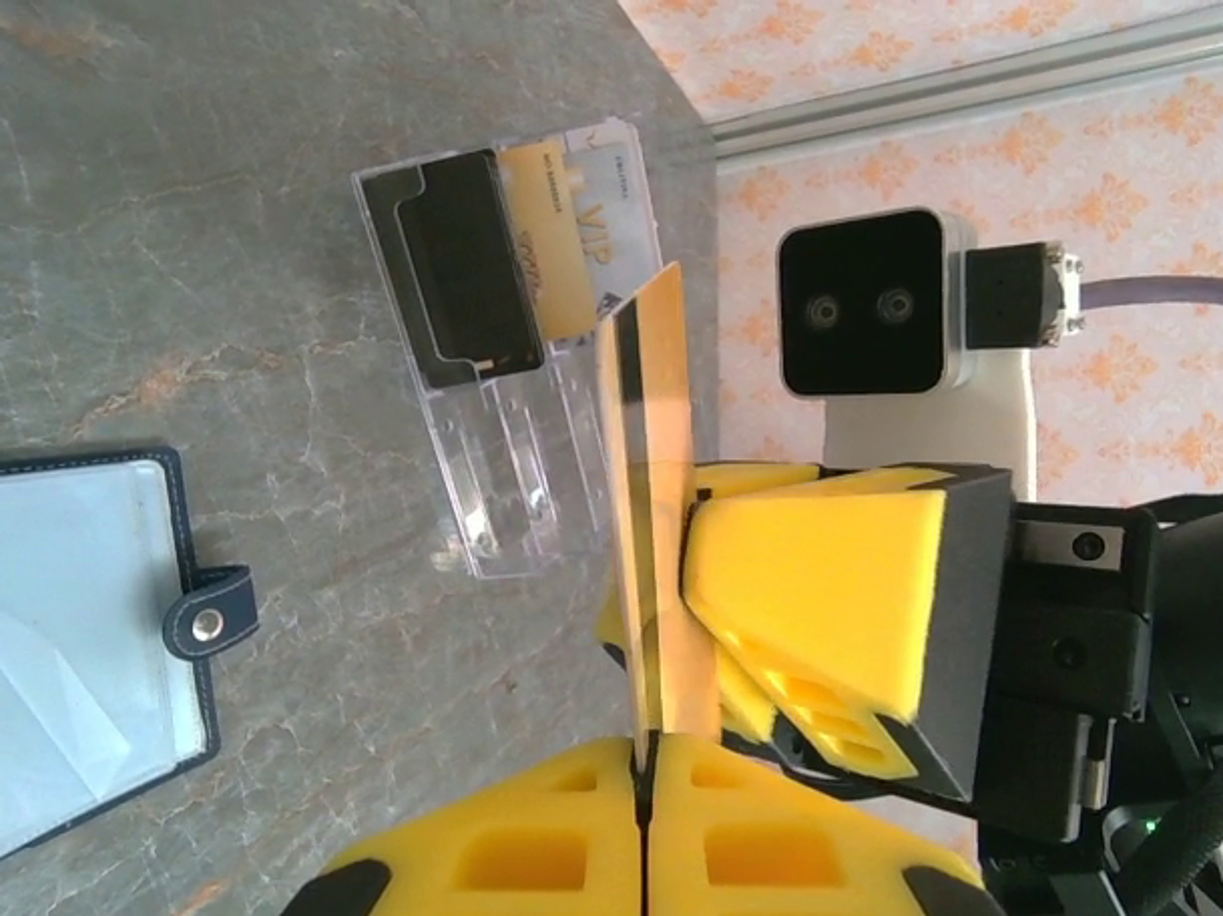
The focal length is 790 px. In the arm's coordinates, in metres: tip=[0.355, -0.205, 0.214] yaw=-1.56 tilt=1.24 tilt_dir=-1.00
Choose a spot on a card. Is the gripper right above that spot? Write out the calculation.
Card: at (655, 483)
Spot straight below the gripper: left of the picture
Gap right in the picture ≈ 0.003 m
Gap up in the picture ≈ 0.035 m
Picture right, in the arm's axes = (cos(yaw), sin(yaw)) = (cos(-1.56), sin(-1.56)) = (0.011, -1.000)
Picture up, in the arm's axes = (-sin(yaw), cos(yaw)) = (1.000, 0.011)
Move = gap right × picture right + gap up × picture up = 0.003 × (0.011, -1.000) + 0.035 × (1.000, 0.011) = (0.035, -0.003) m
Target = tip + move = (0.355, -0.205) + (0.035, -0.003) = (0.390, -0.208) m
Distance to move = √(0.035² + (-0.003)²) = 0.035 m
Lined up (within 0.02 m)? 0.035 ≥ 0.02, so no
